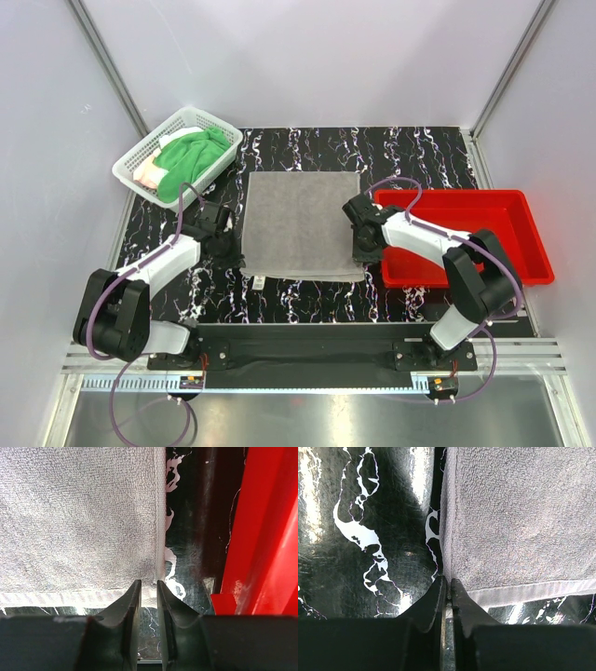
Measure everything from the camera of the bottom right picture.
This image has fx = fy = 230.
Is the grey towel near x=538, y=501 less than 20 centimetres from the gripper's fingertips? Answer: yes
